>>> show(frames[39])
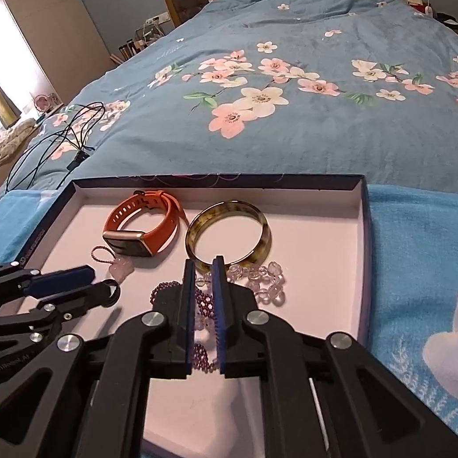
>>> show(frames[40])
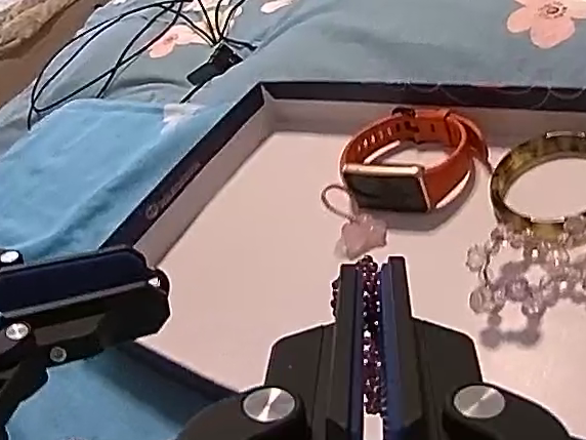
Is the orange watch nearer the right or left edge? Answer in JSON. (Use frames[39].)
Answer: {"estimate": "left"}
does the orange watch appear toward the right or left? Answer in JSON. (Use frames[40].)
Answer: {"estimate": "right"}
